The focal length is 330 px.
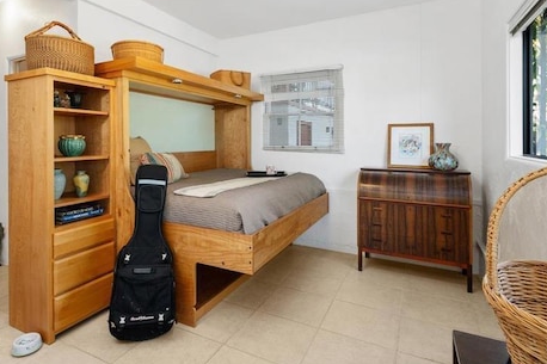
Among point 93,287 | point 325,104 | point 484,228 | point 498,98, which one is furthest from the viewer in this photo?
point 325,104

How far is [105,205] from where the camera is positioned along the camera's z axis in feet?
7.48

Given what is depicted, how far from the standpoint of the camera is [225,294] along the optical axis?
2.54 m

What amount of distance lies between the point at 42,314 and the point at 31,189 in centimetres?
76

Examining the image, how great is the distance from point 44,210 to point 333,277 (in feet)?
7.86

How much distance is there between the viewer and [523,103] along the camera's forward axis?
240cm

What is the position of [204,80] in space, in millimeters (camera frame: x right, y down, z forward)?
(-633, -918, 2916)

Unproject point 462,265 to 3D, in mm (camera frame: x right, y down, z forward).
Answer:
(1522, 683, 2965)

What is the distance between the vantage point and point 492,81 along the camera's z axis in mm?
2848

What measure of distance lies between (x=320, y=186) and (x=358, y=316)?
1.48 meters

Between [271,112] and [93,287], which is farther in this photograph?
[271,112]

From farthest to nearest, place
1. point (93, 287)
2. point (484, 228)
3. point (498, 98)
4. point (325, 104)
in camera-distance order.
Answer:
point (325, 104)
point (484, 228)
point (498, 98)
point (93, 287)

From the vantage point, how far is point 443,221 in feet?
9.82

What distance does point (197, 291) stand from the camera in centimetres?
244

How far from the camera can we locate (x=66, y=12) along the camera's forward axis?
248 cm

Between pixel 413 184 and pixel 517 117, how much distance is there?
34.7 inches

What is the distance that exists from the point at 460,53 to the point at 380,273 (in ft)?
7.17

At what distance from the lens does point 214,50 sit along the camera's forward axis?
166 inches

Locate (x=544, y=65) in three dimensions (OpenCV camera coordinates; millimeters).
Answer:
(1551, -685, 2143)

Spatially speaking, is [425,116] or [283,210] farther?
[425,116]

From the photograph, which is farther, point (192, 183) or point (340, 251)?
point (340, 251)

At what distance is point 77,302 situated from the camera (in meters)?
1.98

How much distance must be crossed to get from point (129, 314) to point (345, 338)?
1.32 m
